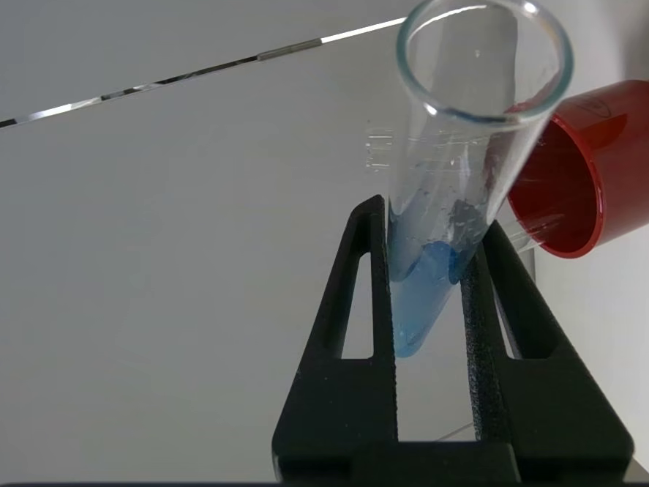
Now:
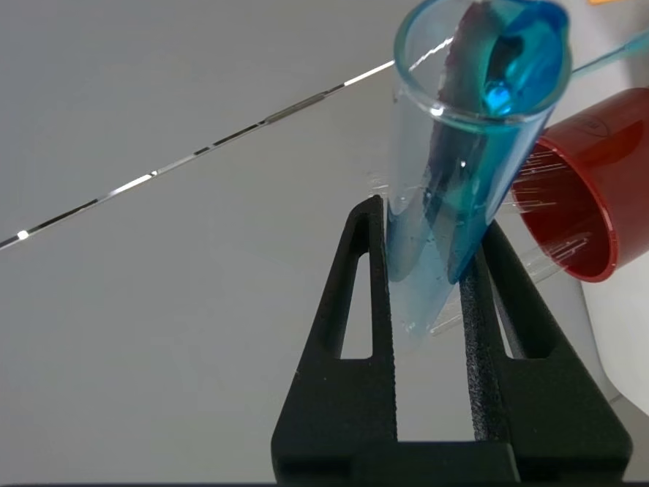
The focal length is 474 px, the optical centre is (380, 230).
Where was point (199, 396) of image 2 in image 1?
[145, 339]
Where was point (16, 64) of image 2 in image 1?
out of view
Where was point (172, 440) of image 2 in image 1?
[109, 382]
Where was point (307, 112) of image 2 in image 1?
[300, 56]
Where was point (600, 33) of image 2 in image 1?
[602, 24]
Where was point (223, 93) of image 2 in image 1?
[215, 20]
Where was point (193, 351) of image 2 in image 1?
[145, 291]
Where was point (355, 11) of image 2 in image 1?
out of view
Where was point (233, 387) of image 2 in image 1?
[182, 333]
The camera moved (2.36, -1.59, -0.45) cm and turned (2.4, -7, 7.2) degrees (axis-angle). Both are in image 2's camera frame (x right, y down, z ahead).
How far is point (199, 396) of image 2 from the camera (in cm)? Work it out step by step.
Same point in image 1: (145, 339)
Lens distortion: small
With the camera's turn undone = (145, 339) rotated by (-2.4, 7, -7.2) degrees = (227, 378)
Disparity in x = 227 − 199 = 28 px
Pixels from centre = 227 − 380 = -153 px
Depth = (focal length × move right − pixels from centre × move ahead) / disparity = (474 × 2.36 − (-153) × (-0.45)) / 28 = (1118.64 − 68.85) / 28 = 1049.79 / 28 = 37.5 cm
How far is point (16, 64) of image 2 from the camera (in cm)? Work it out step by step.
Same point in image 1: out of view, so can't triangulate
Depth ≈ 28.1 cm
